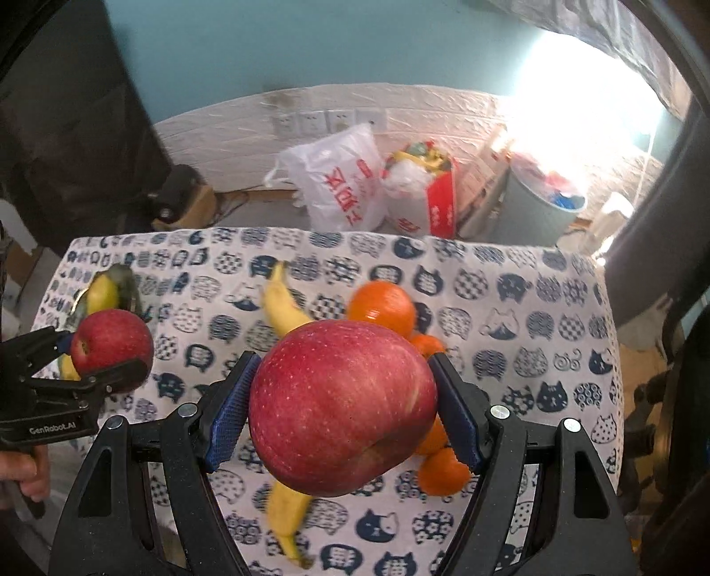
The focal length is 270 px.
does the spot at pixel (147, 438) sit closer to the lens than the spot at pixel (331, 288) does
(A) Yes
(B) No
(A)

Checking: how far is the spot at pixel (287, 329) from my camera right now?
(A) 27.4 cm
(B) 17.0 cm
(A)

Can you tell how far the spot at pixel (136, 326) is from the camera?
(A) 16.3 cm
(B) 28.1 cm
(A)

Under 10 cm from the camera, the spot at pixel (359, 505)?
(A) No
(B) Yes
(A)

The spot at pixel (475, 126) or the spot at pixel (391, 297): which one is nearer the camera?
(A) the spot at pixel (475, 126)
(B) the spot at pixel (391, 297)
(B)

